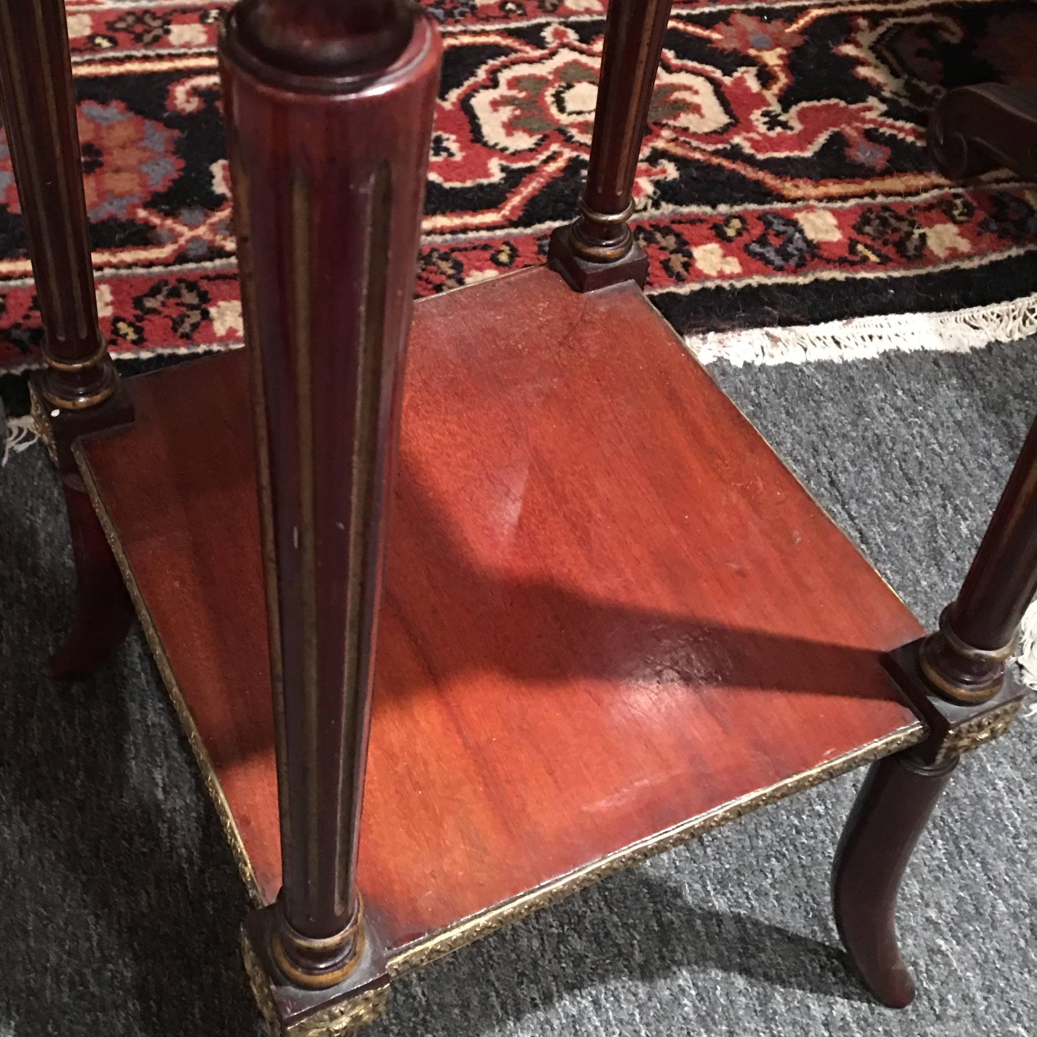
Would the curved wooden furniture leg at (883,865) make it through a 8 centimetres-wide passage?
Yes

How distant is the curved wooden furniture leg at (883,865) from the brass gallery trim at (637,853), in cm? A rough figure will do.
19

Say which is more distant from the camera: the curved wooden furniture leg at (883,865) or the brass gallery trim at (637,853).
curved wooden furniture leg

